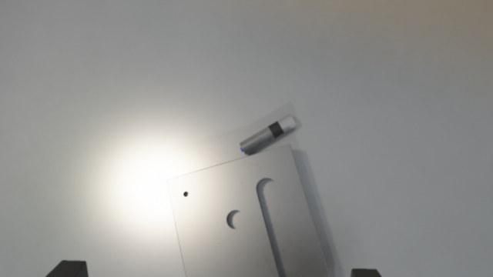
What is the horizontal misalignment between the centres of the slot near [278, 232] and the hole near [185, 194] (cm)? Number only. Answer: 7
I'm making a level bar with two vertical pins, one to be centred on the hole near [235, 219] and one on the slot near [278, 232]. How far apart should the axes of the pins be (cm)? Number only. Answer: 3
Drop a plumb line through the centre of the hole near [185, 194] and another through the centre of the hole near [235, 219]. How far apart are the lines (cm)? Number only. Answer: 4
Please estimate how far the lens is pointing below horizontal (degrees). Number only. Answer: 74
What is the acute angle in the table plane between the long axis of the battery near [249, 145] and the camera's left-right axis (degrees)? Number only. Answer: 29
